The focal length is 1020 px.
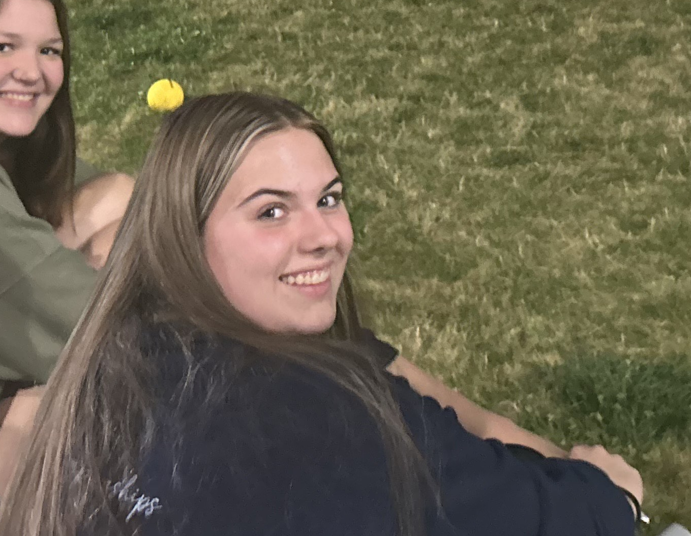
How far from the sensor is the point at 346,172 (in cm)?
531

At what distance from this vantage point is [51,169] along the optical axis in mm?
3146

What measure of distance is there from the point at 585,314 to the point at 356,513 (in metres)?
2.74

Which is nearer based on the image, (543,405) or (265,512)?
(265,512)

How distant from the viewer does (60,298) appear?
2.31 metres

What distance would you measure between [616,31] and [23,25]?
196 inches

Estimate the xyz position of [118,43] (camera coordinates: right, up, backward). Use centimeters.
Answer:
(-162, 160, -718)

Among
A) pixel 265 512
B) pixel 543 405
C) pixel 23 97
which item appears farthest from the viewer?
pixel 543 405

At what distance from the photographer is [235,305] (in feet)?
5.69

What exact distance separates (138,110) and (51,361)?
13.4 ft

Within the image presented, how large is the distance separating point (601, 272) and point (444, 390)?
1756 millimetres

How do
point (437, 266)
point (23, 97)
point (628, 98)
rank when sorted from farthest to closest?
point (628, 98)
point (437, 266)
point (23, 97)

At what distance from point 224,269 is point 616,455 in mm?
1094

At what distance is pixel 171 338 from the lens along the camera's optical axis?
1564 millimetres

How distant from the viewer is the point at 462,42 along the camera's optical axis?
687 centimetres

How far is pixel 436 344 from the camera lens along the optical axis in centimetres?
391

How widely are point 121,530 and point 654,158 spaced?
430 cm

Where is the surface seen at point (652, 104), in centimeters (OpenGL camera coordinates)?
(172, 92, -582)

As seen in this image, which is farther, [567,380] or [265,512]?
[567,380]

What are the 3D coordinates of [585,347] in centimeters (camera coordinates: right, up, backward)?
(89, -30, -384)

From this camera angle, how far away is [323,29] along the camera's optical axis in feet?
23.7

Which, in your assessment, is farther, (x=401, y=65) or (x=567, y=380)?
(x=401, y=65)

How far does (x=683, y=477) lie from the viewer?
3174 millimetres
